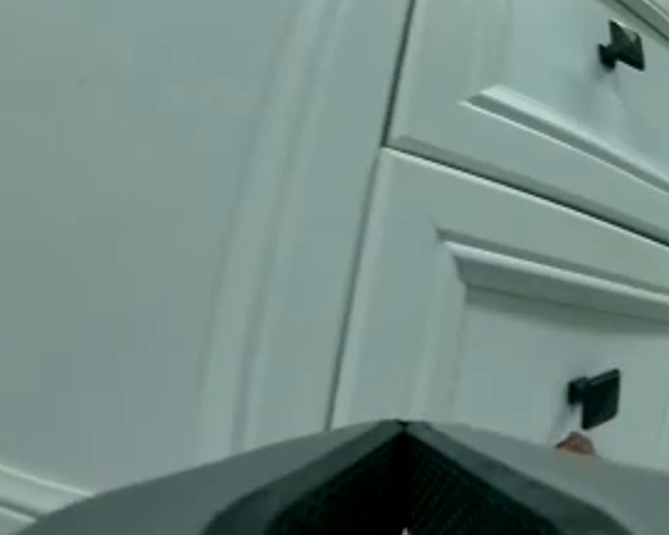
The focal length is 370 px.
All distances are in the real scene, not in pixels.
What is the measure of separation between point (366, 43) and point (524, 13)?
0.108m

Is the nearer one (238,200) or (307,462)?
(307,462)

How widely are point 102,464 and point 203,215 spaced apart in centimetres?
11.4

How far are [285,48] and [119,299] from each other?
126 mm

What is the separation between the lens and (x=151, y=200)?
0.143 m

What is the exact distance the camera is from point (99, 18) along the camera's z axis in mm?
135

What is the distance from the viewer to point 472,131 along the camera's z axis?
159mm

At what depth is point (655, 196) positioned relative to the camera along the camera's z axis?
0.607 ft

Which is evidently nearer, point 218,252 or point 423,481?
point 423,481

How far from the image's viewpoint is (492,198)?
160mm

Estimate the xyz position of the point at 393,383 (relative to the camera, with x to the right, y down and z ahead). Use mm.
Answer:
(24, 50, 155)

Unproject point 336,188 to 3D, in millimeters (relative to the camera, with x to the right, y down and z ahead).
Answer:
(1, -32, 150)

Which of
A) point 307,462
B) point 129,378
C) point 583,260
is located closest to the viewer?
point 307,462

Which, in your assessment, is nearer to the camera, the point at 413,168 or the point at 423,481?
the point at 423,481

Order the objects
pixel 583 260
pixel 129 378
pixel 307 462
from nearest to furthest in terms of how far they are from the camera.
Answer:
1. pixel 307 462
2. pixel 129 378
3. pixel 583 260

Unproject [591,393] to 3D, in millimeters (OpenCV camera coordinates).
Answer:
(132, 70, 163)

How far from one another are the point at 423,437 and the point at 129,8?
20.4cm

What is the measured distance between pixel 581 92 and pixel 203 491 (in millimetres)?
257

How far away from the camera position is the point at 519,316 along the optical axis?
172 mm

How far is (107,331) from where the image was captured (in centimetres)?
14.1

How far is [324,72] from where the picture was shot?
0.488 ft

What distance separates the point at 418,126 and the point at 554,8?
141 millimetres

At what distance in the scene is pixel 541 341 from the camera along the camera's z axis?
0.574 feet
